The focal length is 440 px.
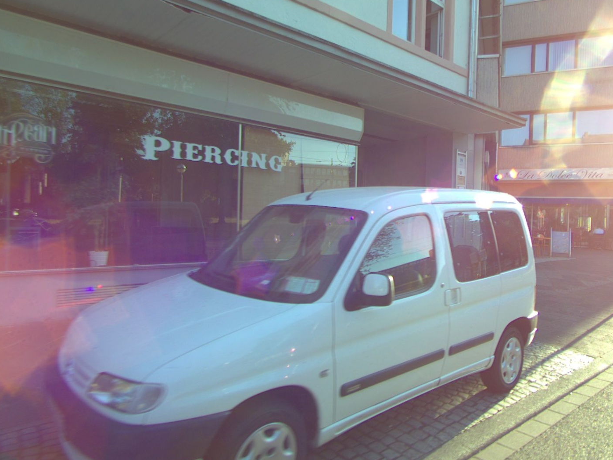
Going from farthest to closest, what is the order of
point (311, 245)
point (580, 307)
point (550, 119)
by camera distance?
point (550, 119) → point (580, 307) → point (311, 245)

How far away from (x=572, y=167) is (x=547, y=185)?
1469 mm

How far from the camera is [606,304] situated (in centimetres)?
799

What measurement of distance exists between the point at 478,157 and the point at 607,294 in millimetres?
4580

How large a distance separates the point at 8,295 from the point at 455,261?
16.3ft

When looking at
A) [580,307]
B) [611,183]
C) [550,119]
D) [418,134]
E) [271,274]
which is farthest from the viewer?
[550,119]

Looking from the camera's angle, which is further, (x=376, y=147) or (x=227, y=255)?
(x=376, y=147)

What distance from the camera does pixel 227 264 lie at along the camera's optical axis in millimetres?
3396

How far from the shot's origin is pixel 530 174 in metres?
24.1

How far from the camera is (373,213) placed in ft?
9.32

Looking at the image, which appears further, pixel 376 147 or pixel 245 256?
pixel 376 147

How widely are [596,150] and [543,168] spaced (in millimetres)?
2607

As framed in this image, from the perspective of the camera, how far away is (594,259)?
1606 cm

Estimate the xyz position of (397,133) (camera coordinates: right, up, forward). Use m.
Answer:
(2.51, 2.55, 11.90)

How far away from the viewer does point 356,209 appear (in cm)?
286

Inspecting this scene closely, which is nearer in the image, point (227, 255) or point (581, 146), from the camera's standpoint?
point (227, 255)

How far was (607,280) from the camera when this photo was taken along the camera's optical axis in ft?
36.9

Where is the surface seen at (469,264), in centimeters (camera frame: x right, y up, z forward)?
(120, -24, 322)

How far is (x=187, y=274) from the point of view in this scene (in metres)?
3.28

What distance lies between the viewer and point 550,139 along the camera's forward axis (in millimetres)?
24320

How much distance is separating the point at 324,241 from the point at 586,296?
812 cm

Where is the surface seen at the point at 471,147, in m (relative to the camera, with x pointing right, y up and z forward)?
(4.34, 2.09, 11.41)

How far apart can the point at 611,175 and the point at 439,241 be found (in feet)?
80.6
